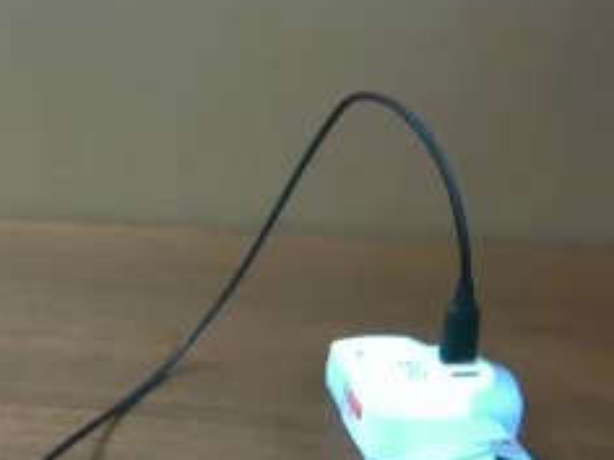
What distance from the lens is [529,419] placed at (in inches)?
18.14

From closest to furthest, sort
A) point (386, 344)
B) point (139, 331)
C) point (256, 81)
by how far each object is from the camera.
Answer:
1. point (386, 344)
2. point (139, 331)
3. point (256, 81)

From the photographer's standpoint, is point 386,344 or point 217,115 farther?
point 217,115

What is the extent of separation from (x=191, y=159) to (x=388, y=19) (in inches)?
6.60

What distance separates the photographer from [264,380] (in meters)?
0.461

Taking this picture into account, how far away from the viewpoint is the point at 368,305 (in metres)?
0.554

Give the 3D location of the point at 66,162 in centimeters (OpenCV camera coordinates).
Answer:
(-18.1, -5.2, 61.8)

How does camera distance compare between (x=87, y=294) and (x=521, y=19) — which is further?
(x=521, y=19)

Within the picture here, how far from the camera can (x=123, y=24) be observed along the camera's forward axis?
1.909 feet

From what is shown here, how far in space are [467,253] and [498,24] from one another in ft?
0.951

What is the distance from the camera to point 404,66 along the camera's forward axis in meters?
0.618

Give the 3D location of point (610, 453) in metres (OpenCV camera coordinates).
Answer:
(0.140, 0.107, 0.444)

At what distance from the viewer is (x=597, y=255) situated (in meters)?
0.663

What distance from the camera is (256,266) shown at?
0.588 m

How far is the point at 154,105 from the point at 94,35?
66 millimetres

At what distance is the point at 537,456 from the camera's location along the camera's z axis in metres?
0.434

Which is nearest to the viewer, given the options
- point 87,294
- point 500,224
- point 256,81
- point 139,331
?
point 139,331

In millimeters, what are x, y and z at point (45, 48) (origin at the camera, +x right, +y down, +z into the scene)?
(-185, -131, 582)

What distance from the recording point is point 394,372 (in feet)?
1.244

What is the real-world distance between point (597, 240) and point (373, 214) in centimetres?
16.5

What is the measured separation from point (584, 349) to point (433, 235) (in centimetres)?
16.5

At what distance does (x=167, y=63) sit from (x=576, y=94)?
283mm

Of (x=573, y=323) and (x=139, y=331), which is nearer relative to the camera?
(x=139, y=331)
